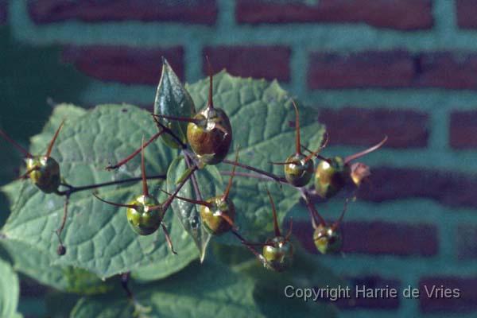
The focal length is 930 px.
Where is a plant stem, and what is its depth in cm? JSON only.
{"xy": [102, 184], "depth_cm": 58.5}
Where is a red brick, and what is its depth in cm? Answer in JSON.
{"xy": [378, 238], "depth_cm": 99.2}
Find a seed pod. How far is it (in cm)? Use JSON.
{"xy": [148, 207], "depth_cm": 52.3}
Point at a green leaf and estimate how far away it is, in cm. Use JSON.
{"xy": [259, 145], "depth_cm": 65.8}
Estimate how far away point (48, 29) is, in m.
0.938
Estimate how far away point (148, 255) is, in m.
0.611
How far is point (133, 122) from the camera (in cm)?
64.8
